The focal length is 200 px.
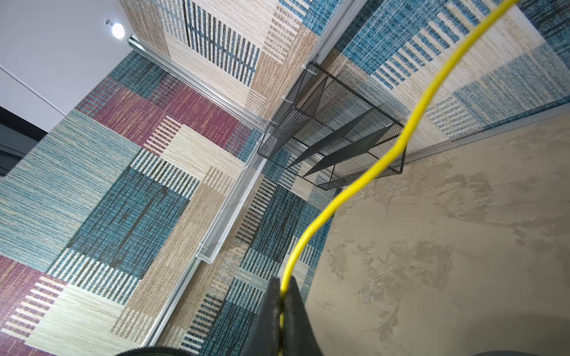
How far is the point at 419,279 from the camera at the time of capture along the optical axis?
397mm

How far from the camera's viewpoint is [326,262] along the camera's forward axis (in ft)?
2.275

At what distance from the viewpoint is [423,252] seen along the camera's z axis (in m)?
0.418

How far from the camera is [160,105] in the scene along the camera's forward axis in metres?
0.717

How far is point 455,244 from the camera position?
1.222 feet

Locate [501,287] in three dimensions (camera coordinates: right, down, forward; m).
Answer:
(0.322, 0.153, 0.293)

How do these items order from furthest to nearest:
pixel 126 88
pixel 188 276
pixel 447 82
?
pixel 126 88 > pixel 188 276 > pixel 447 82

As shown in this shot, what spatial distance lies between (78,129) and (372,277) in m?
0.938

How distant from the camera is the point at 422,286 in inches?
15.26

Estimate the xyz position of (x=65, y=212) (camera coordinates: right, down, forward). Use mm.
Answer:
(-617, 98, 570)

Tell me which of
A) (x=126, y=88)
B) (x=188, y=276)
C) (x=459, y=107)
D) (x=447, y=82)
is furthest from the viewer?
(x=126, y=88)

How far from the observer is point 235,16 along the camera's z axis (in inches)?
18.72

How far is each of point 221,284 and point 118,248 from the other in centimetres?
32.6

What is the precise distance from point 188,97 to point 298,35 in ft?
1.622

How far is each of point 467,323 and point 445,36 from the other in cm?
44.5

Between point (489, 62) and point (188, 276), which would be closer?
point (489, 62)

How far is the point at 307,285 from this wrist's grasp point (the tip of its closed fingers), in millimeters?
771

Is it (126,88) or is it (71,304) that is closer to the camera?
(71,304)

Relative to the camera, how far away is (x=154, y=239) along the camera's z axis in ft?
2.081

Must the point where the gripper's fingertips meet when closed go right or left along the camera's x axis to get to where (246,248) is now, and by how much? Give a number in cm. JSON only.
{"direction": "left", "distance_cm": 12.8}

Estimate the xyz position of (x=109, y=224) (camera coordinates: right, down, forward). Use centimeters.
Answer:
(-51.7, 13.7, 60.1)

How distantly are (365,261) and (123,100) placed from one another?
0.898 meters

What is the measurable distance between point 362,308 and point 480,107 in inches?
19.22

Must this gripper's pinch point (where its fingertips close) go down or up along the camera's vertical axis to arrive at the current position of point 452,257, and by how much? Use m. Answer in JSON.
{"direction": "down", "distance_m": 0.090}

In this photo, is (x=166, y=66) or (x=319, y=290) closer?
(x=319, y=290)

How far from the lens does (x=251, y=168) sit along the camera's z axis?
696mm

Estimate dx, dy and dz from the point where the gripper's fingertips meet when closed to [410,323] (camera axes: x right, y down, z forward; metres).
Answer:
(0.241, 0.208, 0.279)
